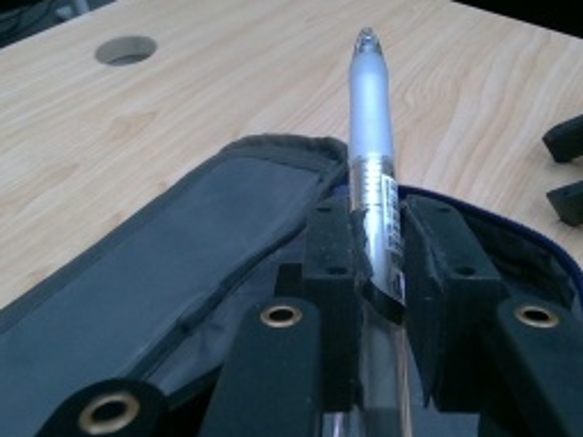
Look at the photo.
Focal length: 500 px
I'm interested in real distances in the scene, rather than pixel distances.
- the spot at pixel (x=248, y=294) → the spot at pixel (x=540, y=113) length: 25.5 centimeters.
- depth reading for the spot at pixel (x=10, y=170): 32.4 centimeters.
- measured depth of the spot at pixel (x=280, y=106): 35.8 centimeters.
